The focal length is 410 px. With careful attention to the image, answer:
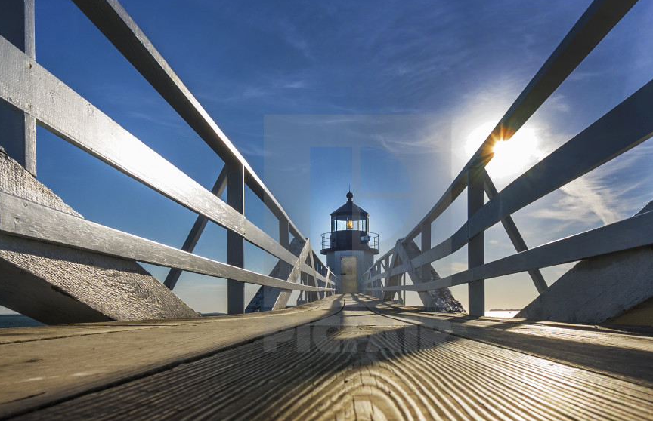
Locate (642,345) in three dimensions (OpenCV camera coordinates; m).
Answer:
(0.80, 0.34, 0.99)

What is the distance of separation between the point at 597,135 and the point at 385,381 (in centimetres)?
169

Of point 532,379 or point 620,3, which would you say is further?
point 620,3

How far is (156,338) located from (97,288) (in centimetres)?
62

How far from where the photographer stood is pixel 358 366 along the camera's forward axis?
0.77m

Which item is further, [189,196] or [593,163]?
[189,196]

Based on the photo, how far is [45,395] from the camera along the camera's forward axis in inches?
21.9

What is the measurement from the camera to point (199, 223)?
3729mm

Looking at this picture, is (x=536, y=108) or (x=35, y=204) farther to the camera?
(x=536, y=108)

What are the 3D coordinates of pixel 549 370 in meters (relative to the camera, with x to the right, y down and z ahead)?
(0.40, 0.29, 0.73)

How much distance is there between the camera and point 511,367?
769mm

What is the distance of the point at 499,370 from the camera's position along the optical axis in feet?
2.41

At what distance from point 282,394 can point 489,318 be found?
217 centimetres

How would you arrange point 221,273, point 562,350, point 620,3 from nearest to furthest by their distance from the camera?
point 562,350, point 620,3, point 221,273

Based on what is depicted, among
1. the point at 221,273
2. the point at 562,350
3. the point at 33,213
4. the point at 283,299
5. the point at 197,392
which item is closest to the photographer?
the point at 197,392

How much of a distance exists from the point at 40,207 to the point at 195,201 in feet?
4.11

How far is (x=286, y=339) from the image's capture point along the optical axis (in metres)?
1.24

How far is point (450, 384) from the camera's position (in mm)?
632

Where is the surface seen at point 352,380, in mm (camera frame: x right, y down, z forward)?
(43, 264, 651)

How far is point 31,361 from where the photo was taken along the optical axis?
0.84 metres

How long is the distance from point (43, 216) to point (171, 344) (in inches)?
28.0

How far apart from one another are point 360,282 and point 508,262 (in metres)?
19.0

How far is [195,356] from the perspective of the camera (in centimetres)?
87
